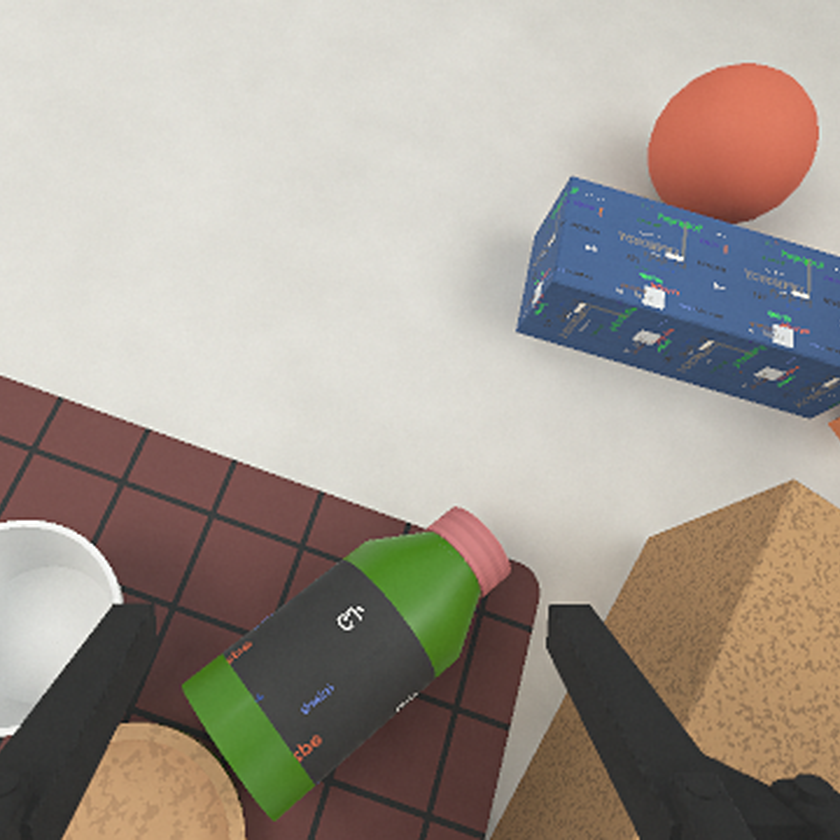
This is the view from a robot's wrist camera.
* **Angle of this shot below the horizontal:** 66°
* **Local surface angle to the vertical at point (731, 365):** 0°
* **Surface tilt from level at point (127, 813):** 0°
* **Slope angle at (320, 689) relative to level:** 7°
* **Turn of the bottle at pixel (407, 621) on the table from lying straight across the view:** 40°
